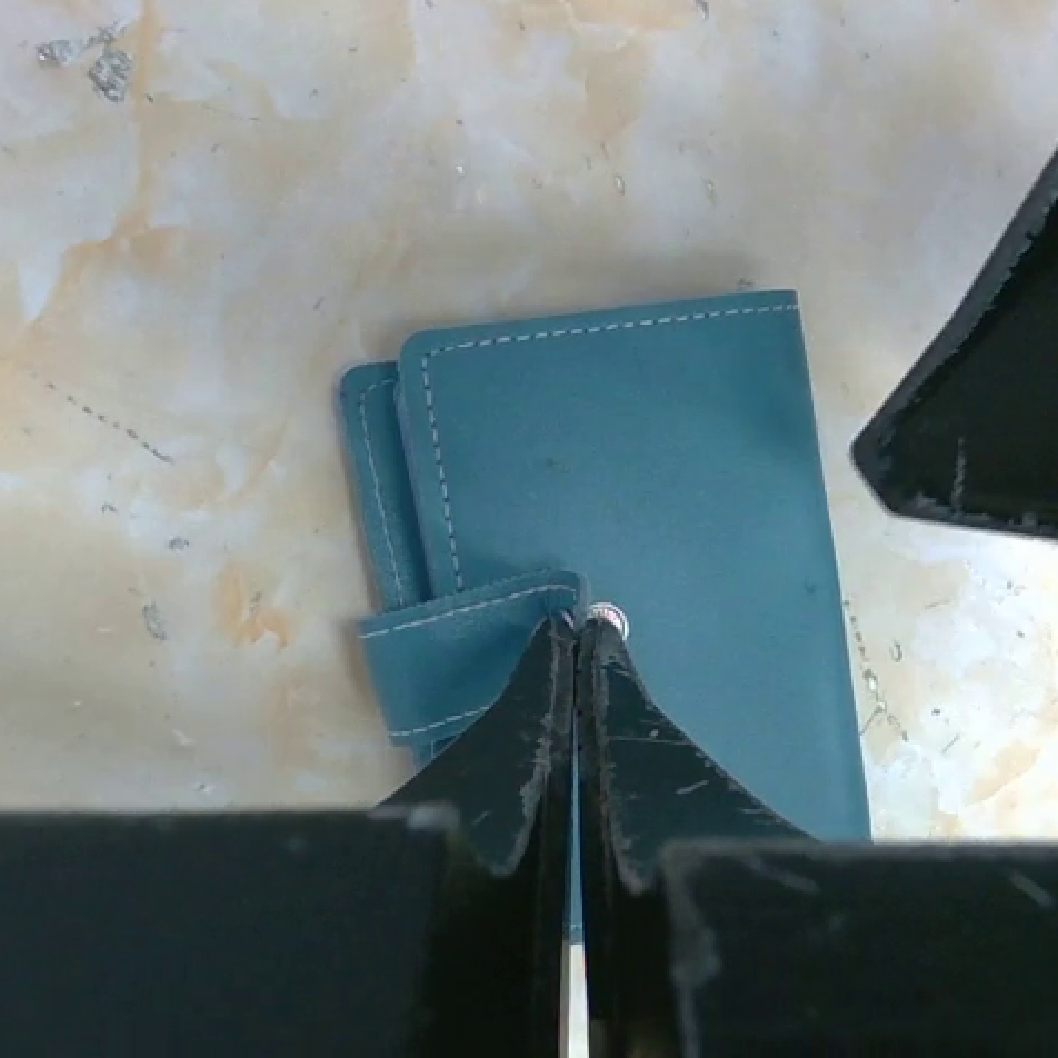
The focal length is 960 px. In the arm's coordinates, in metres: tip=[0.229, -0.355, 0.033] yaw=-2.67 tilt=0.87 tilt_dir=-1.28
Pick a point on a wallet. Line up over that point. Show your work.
Wallet: pixel (585, 458)
Spot straight below the gripper: (551, 629)
Offset right in the picture ≈ 0.004 m
Offset up in the picture ≈ 0.029 m
Picture right, in the arm's axes = (cos(yaw), sin(yaw)) = (cos(-2.67), sin(-2.67)) = (-0.891, -0.454)
Picture up, in the arm's axes = (-sin(yaw), cos(yaw)) = (0.454, -0.891)
Move = offset right · picture right + offset up · picture up = 0.004 · (-0.891, -0.454) + 0.029 · (0.454, -0.891) = (0.010, -0.028) m
Goal = tip + move = (0.229, -0.355) + (0.010, -0.028) = (0.239, -0.383) m
Distance to move = √(0.010² + (-0.028)²) = 0.030 m
Lined up to begin with (within 0.02 m)? 0.030 ≥ 0.02, so no
